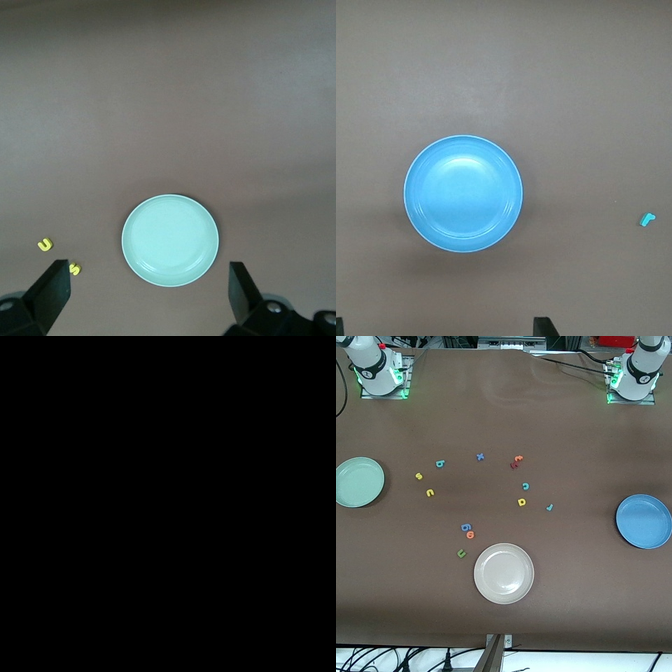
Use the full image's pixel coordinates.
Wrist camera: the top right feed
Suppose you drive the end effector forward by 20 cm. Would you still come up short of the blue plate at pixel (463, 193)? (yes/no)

yes

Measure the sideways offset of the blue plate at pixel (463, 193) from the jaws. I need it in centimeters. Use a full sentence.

The lateral move that lines the hand up with the blue plate at pixel (463, 193) is 1.6 cm right.

